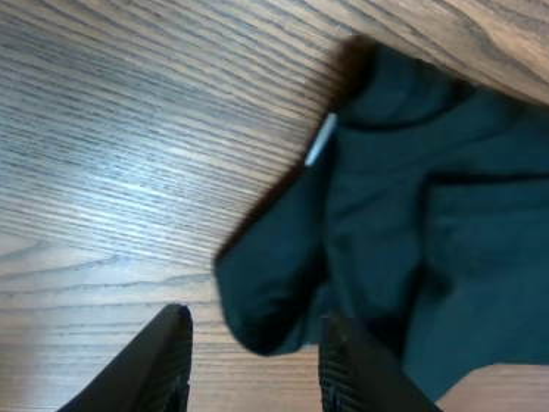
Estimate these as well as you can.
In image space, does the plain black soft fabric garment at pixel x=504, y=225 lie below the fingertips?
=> no
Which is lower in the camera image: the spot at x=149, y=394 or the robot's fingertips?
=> the spot at x=149, y=394
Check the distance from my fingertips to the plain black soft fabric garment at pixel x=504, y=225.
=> 19.7 centimetres
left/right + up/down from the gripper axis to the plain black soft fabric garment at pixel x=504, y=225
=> right by 12.7 centimetres, down by 6.6 centimetres
